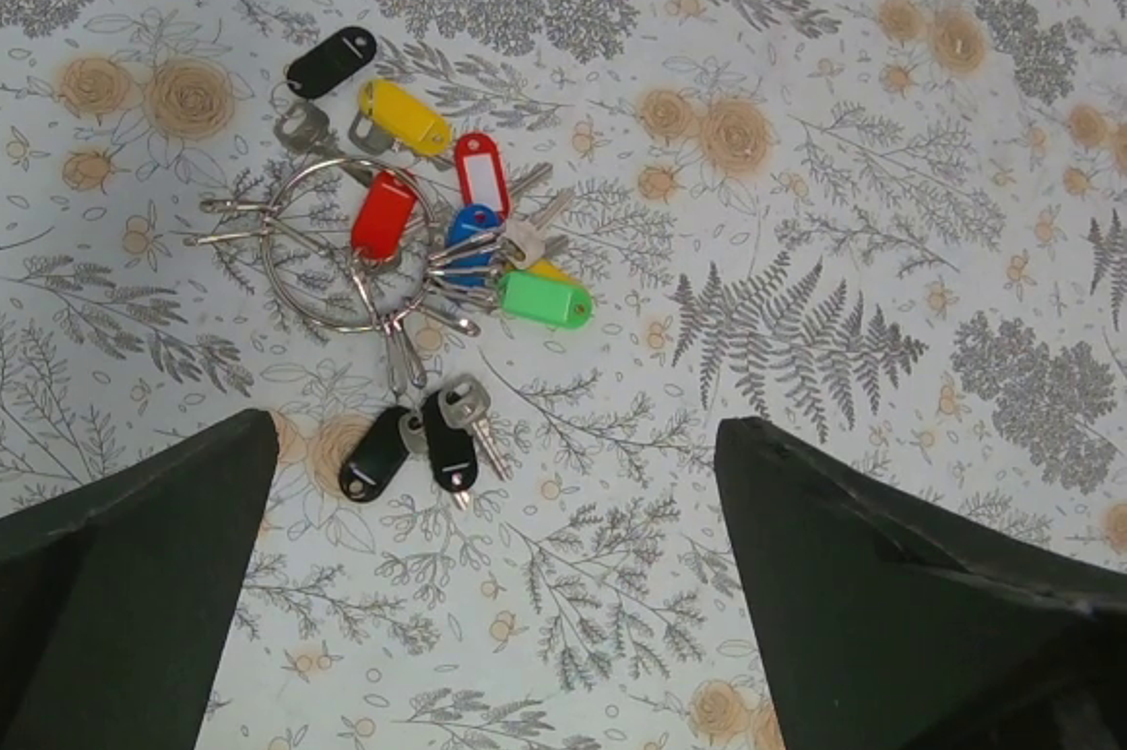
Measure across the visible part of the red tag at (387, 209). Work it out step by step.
True size ≈ 4.0 cm
Opposite edges: (366, 258), (399, 182)
Apparent size = √((399 − 366)² + (258 − 182)²) = 83 px
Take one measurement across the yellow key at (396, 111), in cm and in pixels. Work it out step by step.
True size ≈ 4.7 cm
Opposite edges: (364, 88), (445, 147)
Apparent size = √((445 − 364)² + (147 − 88)²) = 100 px
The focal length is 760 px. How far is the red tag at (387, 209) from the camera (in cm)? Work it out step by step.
Depth = focal length × true size / apparent size = 760 × 4.0 / 83 = 36.6 cm
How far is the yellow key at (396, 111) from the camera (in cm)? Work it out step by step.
Depth = focal length × true size / apparent size = 760 × 4.7 / 100 = 35.7 cm
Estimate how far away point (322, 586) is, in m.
0.338
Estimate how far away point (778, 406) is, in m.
0.401
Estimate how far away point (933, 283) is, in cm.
43.3
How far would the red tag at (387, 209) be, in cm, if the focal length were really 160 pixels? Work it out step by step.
Depth = focal length × true size / apparent size = 160 × 4.0 / 83 = 7.7 cm
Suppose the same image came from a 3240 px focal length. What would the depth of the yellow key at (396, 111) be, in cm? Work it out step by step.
Depth = focal length × true size / apparent size = 3240 × 4.7 / 100 = 152.3 cm
